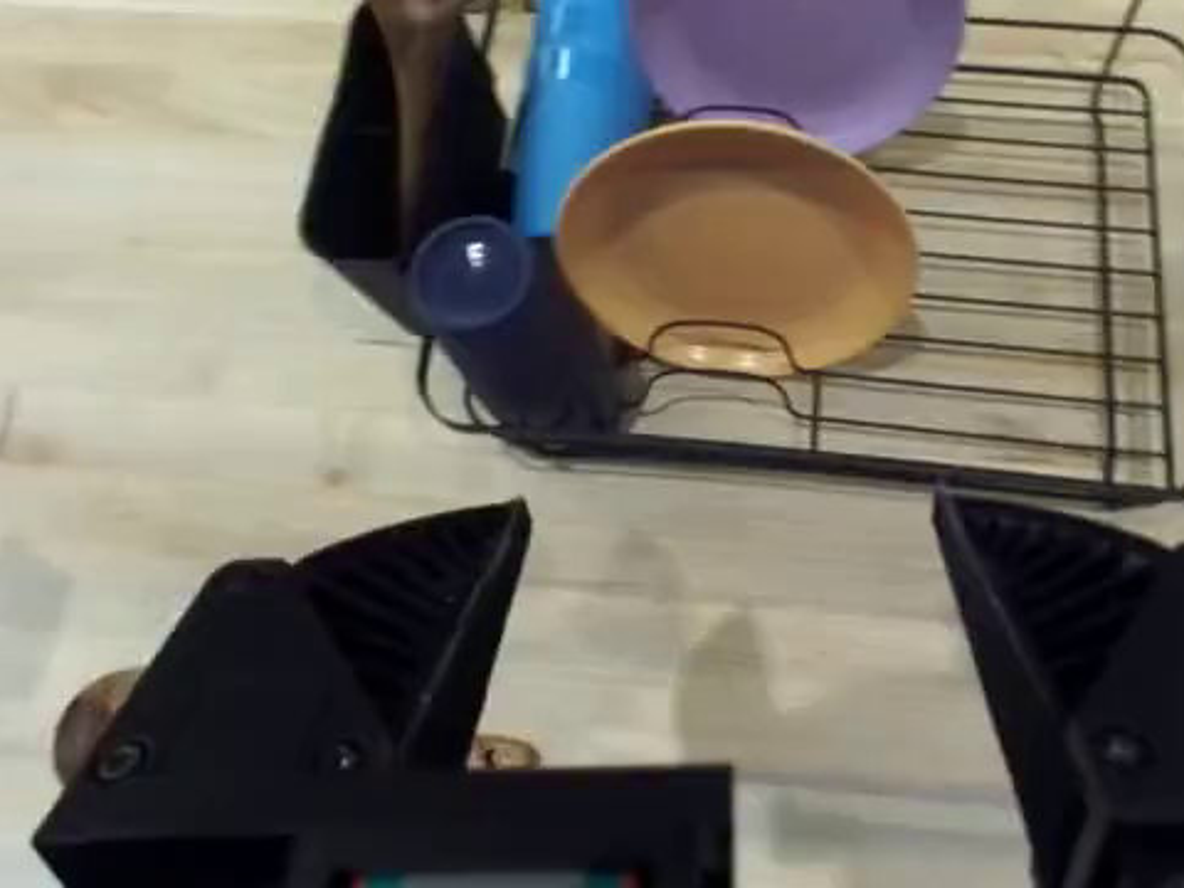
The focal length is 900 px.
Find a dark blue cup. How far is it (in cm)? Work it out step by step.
Pixel: (499, 312)
Edges: (462, 370), (573, 296)
Size in the image = sqrt((573 - 462)**2 + (370 - 296)**2) = 133 px
Actual size ~ 5.8 cm
Depth = focal length * actual size / size in the image = 900 * 5.8 / 133 = 39.2 cm
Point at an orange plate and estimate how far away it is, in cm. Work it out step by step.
Pixel: (733, 247)
Edges: (557, 225), (917, 268)
Size in the image = sqrt((917 - 557)**2 + (268 - 225)**2) = 363 px
Actual size ~ 17.3 cm
Depth = focal length * actual size / size in the image = 900 * 17.3 / 363 = 42.9 cm
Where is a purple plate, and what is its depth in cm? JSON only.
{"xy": [810, 50], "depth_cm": 49.5}
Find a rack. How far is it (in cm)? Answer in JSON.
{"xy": [1079, 371], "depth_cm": 52.0}
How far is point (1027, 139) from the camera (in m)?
0.569
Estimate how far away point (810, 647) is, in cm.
47.8
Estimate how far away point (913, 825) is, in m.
0.451
